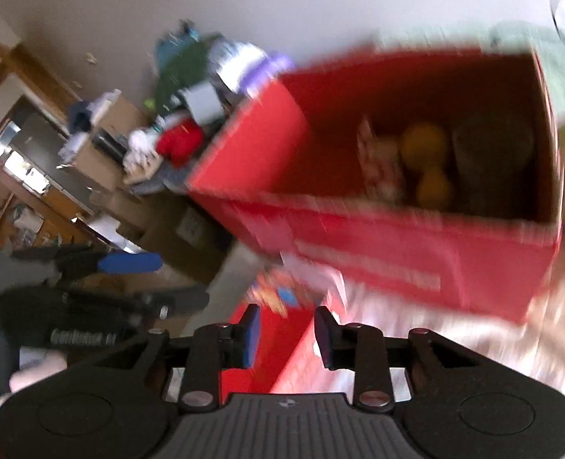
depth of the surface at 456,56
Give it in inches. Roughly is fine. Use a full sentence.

The camera's distance to the surface at 456,56 comes out to 8 inches.

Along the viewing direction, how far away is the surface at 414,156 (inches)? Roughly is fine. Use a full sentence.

From where the picture was taken, the surface at 414,156 is about 10 inches away.

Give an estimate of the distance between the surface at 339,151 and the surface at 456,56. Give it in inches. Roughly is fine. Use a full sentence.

The segment joining the surface at 339,151 and the surface at 456,56 has a length of 8 inches.

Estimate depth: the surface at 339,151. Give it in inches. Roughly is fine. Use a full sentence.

The distance from the camera to the surface at 339,151 is 15 inches.

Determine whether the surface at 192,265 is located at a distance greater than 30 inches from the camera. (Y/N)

Y

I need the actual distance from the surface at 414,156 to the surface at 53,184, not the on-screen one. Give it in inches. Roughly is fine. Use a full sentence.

In the real scene, the surface at 414,156 and the surface at 53,184 are separated by 123 inches, point to point.

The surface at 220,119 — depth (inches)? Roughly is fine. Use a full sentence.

The surface at 220,119 appears at a camera distance of 24 inches.

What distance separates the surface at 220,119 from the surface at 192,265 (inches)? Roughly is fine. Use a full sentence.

Going straight from the surface at 220,119 to the surface at 192,265 covers 35 inches.

